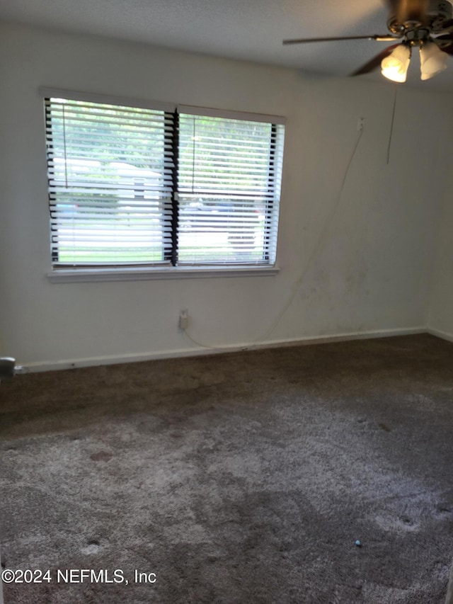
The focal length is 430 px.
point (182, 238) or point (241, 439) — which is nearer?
point (241, 439)

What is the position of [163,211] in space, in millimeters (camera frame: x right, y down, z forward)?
(-479, -693, 3260)

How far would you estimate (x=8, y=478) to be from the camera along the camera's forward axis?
1992 millimetres

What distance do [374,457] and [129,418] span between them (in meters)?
1.42

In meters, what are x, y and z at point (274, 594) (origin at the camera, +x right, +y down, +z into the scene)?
(0.17, 1.01, 1.48)

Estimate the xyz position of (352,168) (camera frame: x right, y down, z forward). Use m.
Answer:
(1.12, -1.19, 3.79)

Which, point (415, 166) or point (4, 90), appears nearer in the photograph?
point (4, 90)

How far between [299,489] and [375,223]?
9.15ft

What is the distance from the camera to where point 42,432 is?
2389 millimetres

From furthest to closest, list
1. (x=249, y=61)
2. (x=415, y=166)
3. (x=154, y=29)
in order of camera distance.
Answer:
(x=415, y=166)
(x=249, y=61)
(x=154, y=29)

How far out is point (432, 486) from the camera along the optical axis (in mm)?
2092

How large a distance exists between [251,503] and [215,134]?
2.58m

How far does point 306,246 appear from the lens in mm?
3793

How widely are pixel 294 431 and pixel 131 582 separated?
4.19 feet

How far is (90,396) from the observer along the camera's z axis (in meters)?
2.82

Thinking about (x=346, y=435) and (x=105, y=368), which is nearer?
(x=346, y=435)

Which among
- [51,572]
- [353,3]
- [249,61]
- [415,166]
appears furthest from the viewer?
[415,166]

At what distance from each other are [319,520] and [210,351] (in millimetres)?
1975

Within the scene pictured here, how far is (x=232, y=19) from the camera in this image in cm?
245

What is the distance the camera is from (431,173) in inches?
163

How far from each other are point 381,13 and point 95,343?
2807mm

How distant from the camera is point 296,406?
2.83 m

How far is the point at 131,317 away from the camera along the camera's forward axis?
3354 mm
